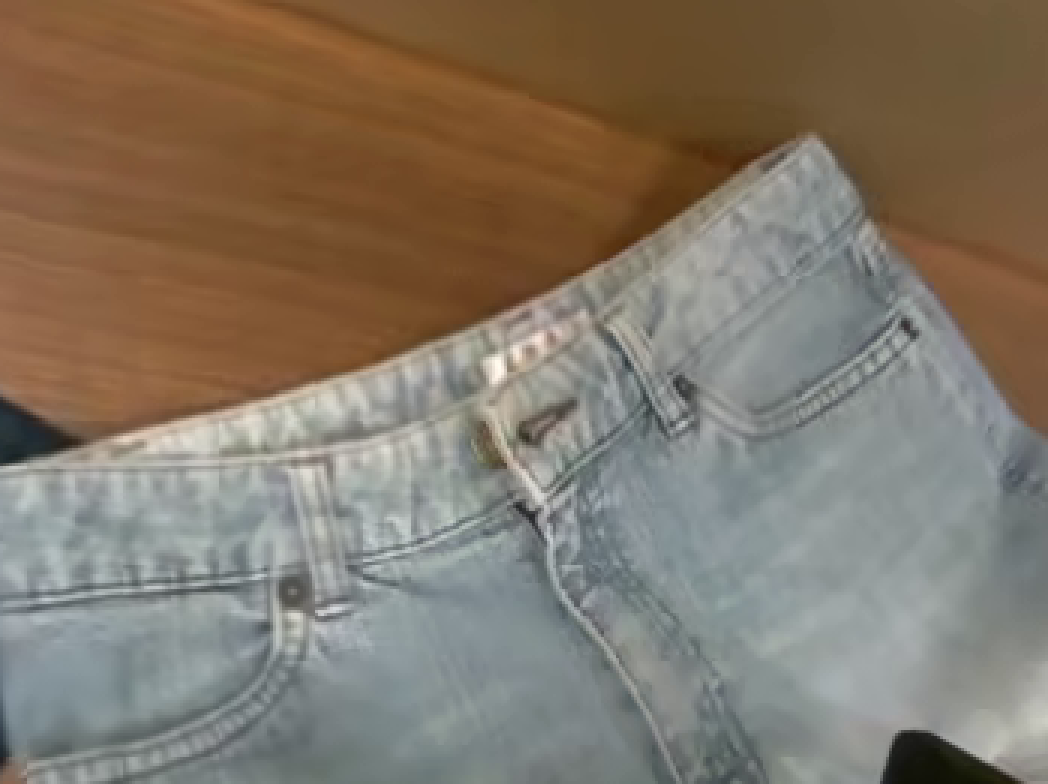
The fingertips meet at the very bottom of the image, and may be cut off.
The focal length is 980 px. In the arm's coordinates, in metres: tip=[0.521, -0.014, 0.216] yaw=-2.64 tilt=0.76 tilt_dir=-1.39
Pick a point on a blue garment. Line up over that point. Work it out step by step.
Blue garment: pixel (481, 629)
Spot straight below the gripper: (199, 717)
Gap right in the image ~ 0.094 m
Gap up in the image ~ 0.030 m
Image right, in the arm's axes = (cos(yaw), sin(yaw)) = (cos(-2.64), sin(-2.64)) = (-0.877, -0.481)
Image up, in the arm's axes = (-sin(yaw), cos(yaw)) = (0.481, -0.877)
Move = gap right * image right + gap up * image up = 0.094 * (-0.877, -0.481) + 0.030 * (0.481, -0.877) = (-0.068, -0.072) m
Goal = tip + move = (0.521, -0.014) + (-0.068, -0.072) = (0.453, -0.086) m
Length of the move = sqrt((-0.068)**2 + (-0.072)**2) = 0.099 m
Lined up before moving (within 0.02 m)? 0.099 >= 0.02, so no
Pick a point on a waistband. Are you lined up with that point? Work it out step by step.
Waistband: pixel (313, 479)
Spot straight below the gripper: (199, 717)
Gap right in the image ~ 0.032 m
Gap up in the image ~ 0.077 m
Image right, in the arm's axes = (cos(yaw), sin(yaw)) = (cos(-2.64), sin(-2.64)) = (-0.877, -0.481)
Image up, in the arm's axes = (-sin(yaw), cos(yaw)) = (0.481, -0.877)
Move = gap right * image right + gap up * image up = 0.032 * (-0.877, -0.481) + 0.077 * (0.481, -0.877) = (0.009, -0.083) m
Goal = tip + move = (0.521, -0.014) + (0.009, -0.083) = (0.530, -0.097) m
Length of the move = sqrt(0.009**2 + (-0.083)**2) = 0.083 m
Lined up (within 0.02 m)? 0.083 >= 0.02, so no
